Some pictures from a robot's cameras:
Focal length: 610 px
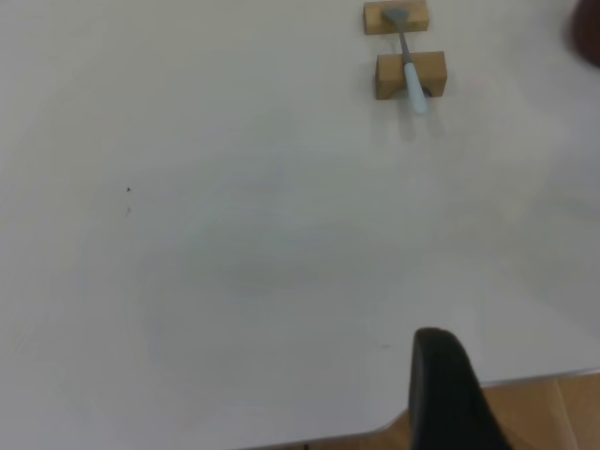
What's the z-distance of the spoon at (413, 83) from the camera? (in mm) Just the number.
559
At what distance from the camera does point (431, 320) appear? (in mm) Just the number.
489
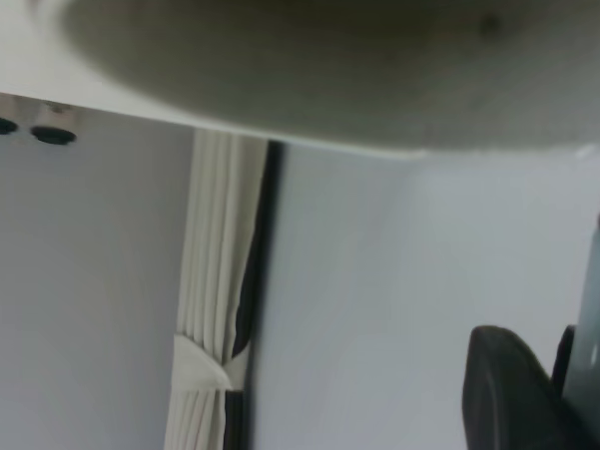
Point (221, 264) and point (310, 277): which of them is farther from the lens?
point (221, 264)
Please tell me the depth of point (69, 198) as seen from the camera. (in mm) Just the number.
1298
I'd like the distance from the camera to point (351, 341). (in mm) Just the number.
734
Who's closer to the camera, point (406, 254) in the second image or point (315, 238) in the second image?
point (406, 254) in the second image
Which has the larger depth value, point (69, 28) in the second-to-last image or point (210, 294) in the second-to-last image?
point (69, 28) in the second-to-last image
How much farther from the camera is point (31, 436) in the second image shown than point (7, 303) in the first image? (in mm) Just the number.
758
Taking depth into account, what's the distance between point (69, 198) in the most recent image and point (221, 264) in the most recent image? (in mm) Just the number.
356
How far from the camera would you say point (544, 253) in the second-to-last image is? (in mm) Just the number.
510
